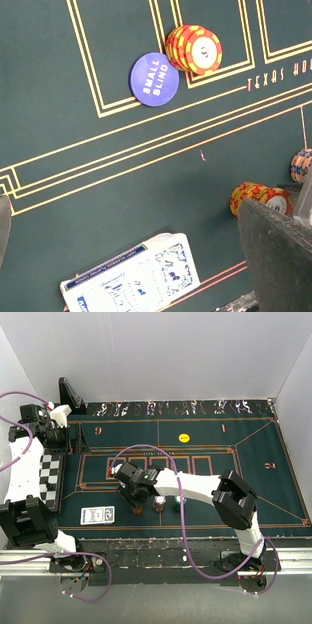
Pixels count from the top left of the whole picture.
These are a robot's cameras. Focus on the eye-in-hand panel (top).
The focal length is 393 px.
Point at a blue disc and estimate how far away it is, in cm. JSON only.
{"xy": [154, 77], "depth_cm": 35.1}
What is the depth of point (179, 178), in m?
0.39
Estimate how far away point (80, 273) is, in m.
0.37
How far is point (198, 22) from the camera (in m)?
0.36
